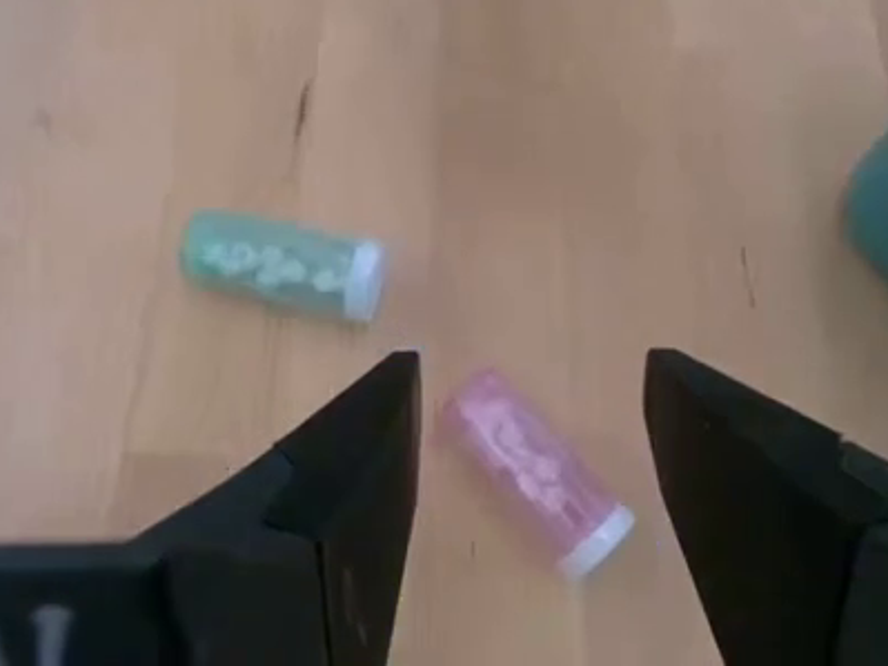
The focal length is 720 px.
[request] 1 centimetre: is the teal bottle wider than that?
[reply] yes
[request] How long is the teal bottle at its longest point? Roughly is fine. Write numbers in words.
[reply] six centimetres
